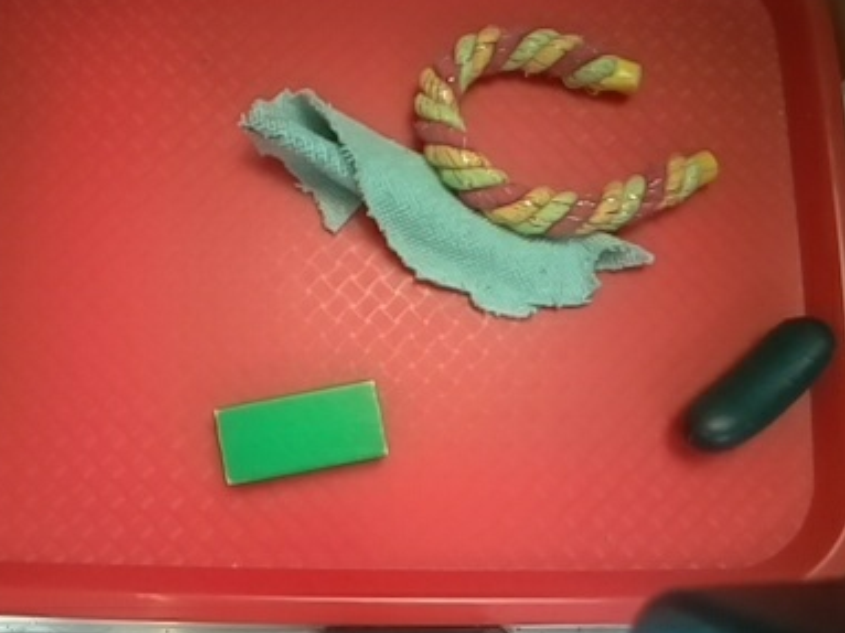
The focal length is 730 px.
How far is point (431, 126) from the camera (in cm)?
29.0
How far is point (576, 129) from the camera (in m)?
0.306
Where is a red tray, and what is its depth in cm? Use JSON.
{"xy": [38, 197], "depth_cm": 29.5}
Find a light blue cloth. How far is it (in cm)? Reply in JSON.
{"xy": [413, 197], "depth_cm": 28.3}
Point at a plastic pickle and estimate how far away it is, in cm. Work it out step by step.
Position in the image: (760, 382)
Opposite edges: (740, 363), (784, 412)
Apparent size = sqrt((784 - 740)^2 + (412 - 363)^2) = 66 px
Physical size: about 2.6 cm
Distance from the camera = focal length * physical size / apparent size = 730 * 2.6 / 66 = 28.8 cm
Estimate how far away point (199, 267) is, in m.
0.294
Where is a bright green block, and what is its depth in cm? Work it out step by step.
Position in the image: (301, 433)
Opposite edges: (219, 449), (381, 418)
Apparent size = sqrt((381 - 219)^2 + (449 - 418)^2) = 165 px
Physical size: about 6.3 cm
Distance from the camera = focal length * physical size / apparent size = 730 * 6.3 / 165 = 27.9 cm
